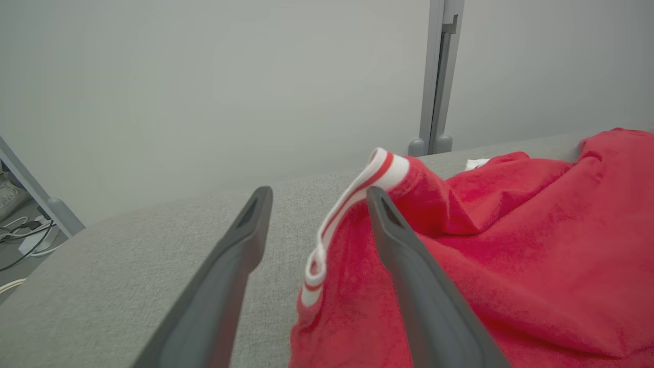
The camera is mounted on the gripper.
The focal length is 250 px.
The striped cuff at pixel column 358, row 194 appears at a camera distance of 0.114 metres.
In this image, the depth of the surface at column 574, row 235 is roughly 0.177 metres.
With the surface at column 313, row 178 set to zero depth, the surface at column 211, row 164 sits at 0.267 metres.
The distance between the lens and the surface at column 264, row 194 is 0.097 metres.
The distance from the striped cuff at pixel column 358, row 194 to the surface at column 313, row 178 is 0.218 metres.
A straight line from the surface at column 574, row 235 to the surface at column 72, row 115 would be 0.809 metres long.
Looking through the camera, the surface at column 72, row 115 is about 0.501 metres away.
